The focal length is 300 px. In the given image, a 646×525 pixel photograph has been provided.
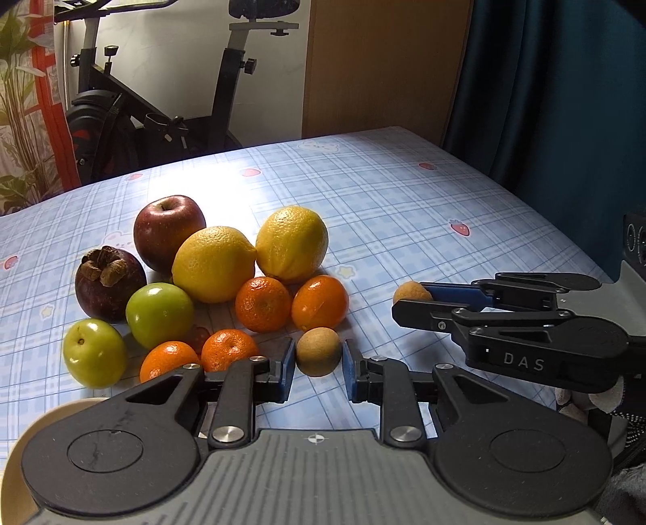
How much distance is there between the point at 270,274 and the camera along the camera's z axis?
21.4cm

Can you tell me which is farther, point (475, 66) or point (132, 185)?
point (475, 66)

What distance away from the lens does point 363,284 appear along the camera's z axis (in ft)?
0.82

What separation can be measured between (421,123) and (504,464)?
66.7cm

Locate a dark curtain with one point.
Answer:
[545,89]

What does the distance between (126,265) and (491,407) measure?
0.712 ft

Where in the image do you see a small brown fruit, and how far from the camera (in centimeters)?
[318, 351], 13.5 centimeters

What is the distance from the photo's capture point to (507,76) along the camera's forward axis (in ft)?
1.31

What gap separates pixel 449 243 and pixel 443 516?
29.5 centimetres

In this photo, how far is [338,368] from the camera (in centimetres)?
19.4

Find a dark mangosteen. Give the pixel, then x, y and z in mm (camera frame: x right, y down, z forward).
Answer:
[109,285], at (-137, 7, 167)

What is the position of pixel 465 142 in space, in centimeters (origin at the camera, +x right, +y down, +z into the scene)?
(33.0, -29.1, 56.4)

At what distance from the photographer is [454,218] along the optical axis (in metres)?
0.33

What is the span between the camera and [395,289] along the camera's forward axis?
247 millimetres

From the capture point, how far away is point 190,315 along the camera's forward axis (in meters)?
0.19

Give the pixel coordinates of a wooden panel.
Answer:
(384, 69)

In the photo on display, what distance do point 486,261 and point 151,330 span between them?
0.31m

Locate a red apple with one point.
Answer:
(168, 232)

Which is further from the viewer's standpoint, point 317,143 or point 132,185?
point 317,143

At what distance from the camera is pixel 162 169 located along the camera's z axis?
384 mm

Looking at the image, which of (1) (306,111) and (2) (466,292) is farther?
(1) (306,111)

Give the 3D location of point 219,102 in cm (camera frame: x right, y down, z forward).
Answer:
(-30.4, -53.8, 80.3)
